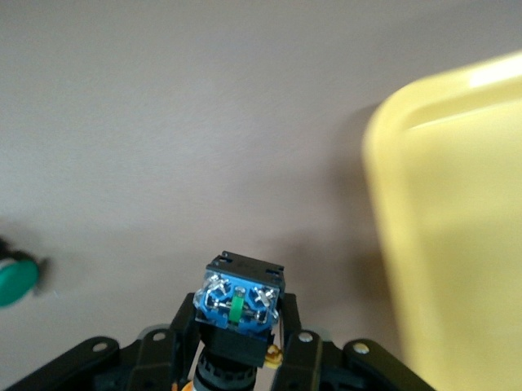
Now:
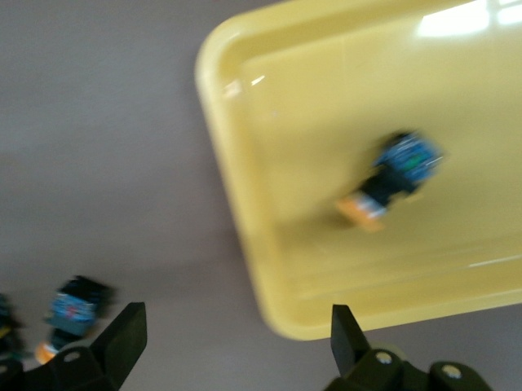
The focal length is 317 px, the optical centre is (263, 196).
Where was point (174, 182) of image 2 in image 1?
[304, 269]
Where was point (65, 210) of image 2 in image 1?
[170, 296]
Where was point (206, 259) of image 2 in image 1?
hidden
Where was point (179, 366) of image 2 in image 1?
out of view
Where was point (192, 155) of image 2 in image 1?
[328, 237]
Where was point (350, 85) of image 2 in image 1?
out of view
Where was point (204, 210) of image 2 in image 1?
[338, 303]
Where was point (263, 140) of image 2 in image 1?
[419, 222]
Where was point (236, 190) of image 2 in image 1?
[399, 286]
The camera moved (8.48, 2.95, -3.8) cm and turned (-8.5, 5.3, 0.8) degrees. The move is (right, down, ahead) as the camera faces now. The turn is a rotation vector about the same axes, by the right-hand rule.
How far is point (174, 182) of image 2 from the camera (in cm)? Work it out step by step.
Match in image 1: (304, 269)
Lens distortion: small
Without the rotation = (304, 269) rotated by (8.5, -5.3, -0.8) degrees = (274, 220)
Disparity in x = 274 − 174 = 100 px
Pixels from centre = 274 − 263 = 11 px
Depth = (focal length × move right − pixels from centre × move ahead) ÷ disparity = (317 × 8.48 − 11 × (-3.8)) ÷ 100 = (2688.16 − (-41.8)) ÷ 100 = 2729.96 ÷ 100 = 27.3 cm
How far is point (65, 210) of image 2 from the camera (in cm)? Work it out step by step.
Match in image 1: (170, 296)
Lens distortion: small
Without the rotation = (170, 296) rotated by (8.5, -5.3, -0.8) degrees = (142, 250)
Disparity in x = 142 − 65 = 77 px
Pixels from centre = 142 − 263 = -121 px
Depth = (focal length × move right − pixels from centre × move ahead) ÷ disparity = (317 × 8.48 − (-121) × (-3.8)) ÷ 77 = (2688.16 − 459.8) ÷ 77 = 2228.36 ÷ 77 = 28.9 cm
